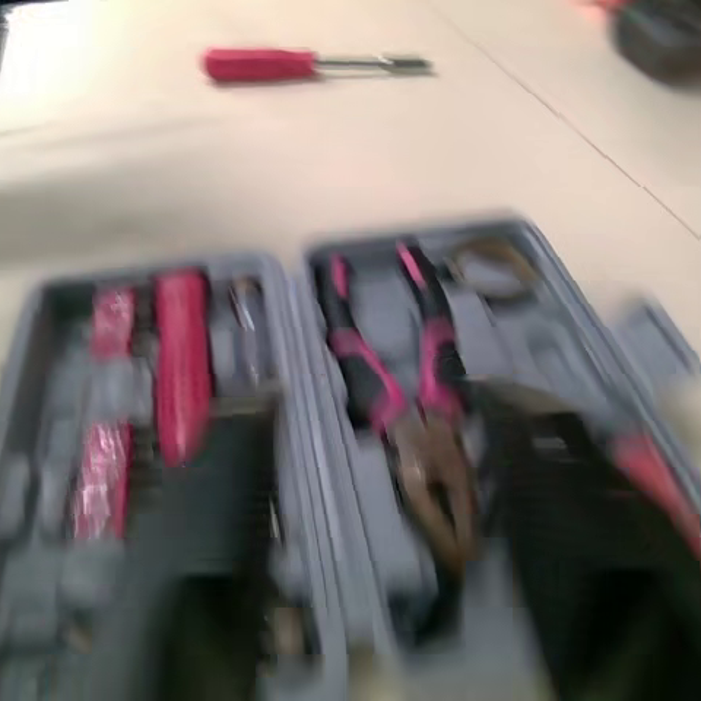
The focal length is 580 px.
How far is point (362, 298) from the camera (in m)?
0.269
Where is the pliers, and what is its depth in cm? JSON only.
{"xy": [431, 468], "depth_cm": 20.1}
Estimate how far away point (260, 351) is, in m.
0.246
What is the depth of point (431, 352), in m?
0.233
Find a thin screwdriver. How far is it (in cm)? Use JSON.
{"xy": [224, 64], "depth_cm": 43.4}
